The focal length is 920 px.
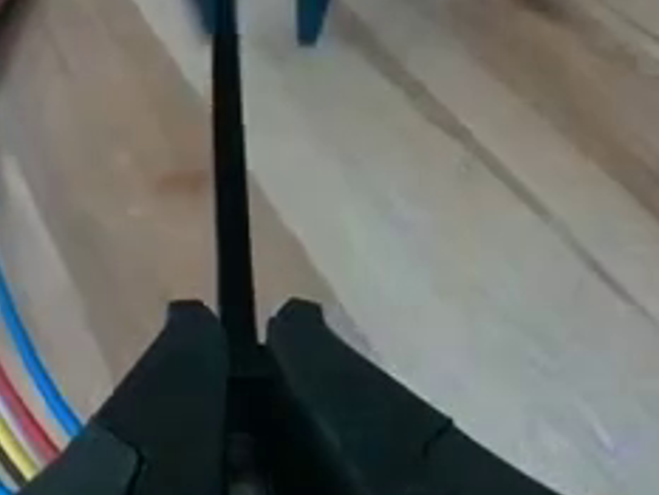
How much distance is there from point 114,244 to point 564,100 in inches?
3.84

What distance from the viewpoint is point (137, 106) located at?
8.14 inches

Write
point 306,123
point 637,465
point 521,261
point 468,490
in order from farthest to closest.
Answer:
point 306,123
point 521,261
point 637,465
point 468,490

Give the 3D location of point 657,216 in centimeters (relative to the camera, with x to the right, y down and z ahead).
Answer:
(5.9, -0.6, 18.0)

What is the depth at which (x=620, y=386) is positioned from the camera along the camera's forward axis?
0.526 feet

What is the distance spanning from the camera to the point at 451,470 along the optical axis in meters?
0.070

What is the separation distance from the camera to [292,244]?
0.181m

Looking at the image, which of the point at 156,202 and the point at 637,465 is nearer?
the point at 637,465

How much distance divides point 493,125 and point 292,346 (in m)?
0.115

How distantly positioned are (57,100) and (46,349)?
0.069 meters

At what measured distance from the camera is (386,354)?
0.543 feet

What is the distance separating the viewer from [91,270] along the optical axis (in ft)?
0.589

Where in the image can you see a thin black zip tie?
(224, 97)

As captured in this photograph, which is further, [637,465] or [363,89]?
[363,89]

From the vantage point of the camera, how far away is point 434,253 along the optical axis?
178 millimetres

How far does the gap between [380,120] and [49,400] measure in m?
0.090

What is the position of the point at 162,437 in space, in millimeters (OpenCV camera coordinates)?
(-13, 15, 71)

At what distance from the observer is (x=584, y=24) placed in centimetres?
21.3
